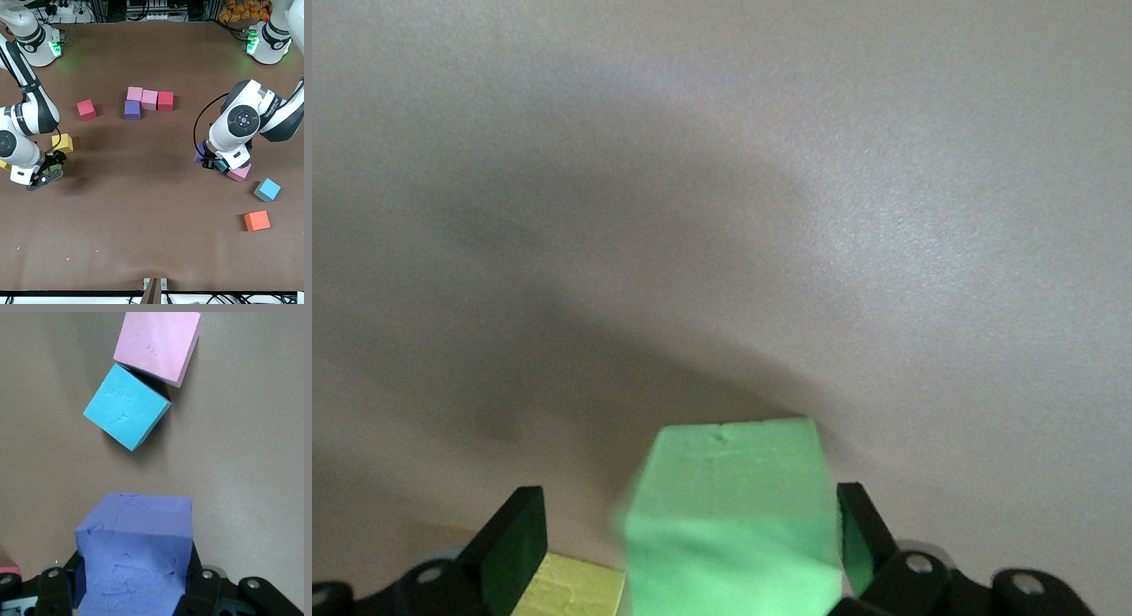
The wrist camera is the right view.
Input: Which way to the green block @ (729, 515) from the tool tip, left or right?
Output: Right.
